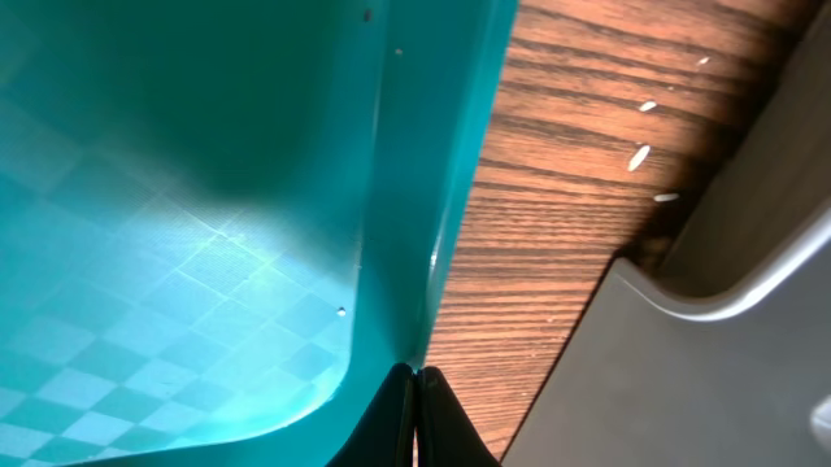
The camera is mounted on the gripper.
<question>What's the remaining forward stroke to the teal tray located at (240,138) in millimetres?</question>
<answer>about 8 mm</answer>
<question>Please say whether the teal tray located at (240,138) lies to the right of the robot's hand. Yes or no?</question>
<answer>no</answer>
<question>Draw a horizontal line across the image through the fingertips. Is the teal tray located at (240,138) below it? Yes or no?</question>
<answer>no</answer>
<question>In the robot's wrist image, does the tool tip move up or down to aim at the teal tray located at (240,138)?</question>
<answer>up</answer>
